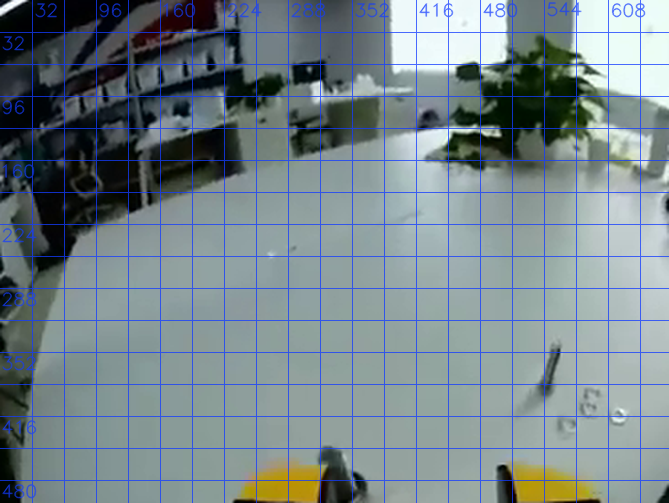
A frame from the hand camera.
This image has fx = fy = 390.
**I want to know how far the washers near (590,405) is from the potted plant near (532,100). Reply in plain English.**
Best guess: 80.1 cm.

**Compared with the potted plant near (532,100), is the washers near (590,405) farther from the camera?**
No

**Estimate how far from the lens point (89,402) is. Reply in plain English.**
39.1 cm.

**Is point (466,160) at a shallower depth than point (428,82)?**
Yes

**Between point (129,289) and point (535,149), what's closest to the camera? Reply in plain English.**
Should be point (129,289).

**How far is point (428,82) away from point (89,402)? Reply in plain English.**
395.7 cm or so.

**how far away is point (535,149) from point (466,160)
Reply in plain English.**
Looks like 22.3 cm.

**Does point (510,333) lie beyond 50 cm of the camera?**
No

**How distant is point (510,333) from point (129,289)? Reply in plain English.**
Approximately 62.0 cm.

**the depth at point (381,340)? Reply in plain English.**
It's about 41.9 cm away.

